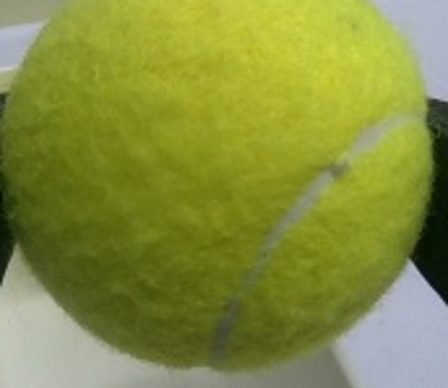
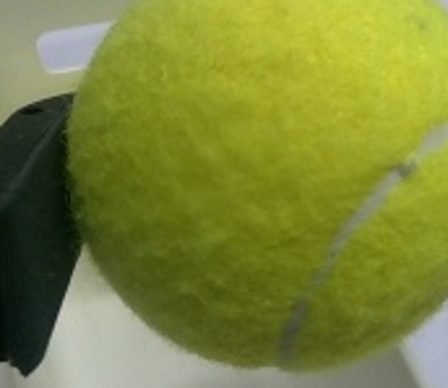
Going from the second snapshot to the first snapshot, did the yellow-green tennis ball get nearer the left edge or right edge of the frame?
left edge
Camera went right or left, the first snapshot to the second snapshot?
left
